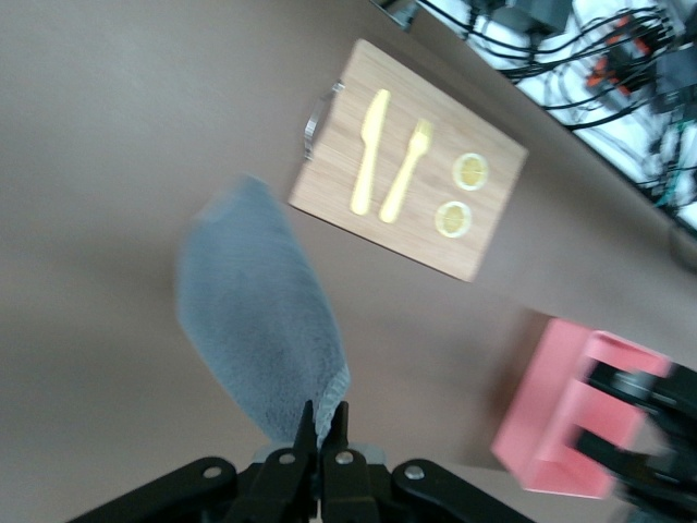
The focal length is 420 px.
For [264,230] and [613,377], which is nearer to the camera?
[264,230]

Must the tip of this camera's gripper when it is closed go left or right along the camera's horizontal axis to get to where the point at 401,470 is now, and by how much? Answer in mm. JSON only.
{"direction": "right", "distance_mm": 23}

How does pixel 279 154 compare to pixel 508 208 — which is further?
pixel 508 208

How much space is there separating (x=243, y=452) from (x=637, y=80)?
922 millimetres

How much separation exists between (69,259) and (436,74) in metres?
0.552

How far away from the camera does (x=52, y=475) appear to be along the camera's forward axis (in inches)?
21.55

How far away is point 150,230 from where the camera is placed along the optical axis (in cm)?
52.5

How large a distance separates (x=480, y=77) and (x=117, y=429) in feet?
2.413

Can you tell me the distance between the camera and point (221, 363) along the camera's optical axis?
19.5 centimetres

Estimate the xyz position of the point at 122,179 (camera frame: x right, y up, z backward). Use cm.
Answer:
(-27.4, 10.4, -50.0)

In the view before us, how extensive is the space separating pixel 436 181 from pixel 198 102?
358mm

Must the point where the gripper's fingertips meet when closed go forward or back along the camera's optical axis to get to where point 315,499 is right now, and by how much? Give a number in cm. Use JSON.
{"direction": "back", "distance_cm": 3.6}

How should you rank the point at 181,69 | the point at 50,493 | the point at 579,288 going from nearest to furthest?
the point at 181,69 < the point at 50,493 < the point at 579,288

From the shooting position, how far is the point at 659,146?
85.0 cm

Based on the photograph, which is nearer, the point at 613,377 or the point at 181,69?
the point at 613,377

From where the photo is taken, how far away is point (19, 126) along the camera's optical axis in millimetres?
452

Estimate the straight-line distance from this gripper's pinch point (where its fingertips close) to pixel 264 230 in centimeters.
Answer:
12.4

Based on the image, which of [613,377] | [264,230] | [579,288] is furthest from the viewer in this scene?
[579,288]

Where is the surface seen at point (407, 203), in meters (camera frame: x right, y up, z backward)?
(0.086, 0.097, -0.651)

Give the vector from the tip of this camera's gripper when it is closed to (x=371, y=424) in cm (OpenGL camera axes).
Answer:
(4.5, -21.1, -56.4)

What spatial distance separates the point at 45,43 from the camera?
44.4cm

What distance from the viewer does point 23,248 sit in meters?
0.478

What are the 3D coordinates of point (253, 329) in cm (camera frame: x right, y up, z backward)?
(-4.6, -2.9, -19.5)

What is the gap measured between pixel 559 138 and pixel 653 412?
0.560 metres

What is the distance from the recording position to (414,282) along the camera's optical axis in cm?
69.4

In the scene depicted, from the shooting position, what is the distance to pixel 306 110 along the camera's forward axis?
1.850ft

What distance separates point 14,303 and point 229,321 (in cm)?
43.8
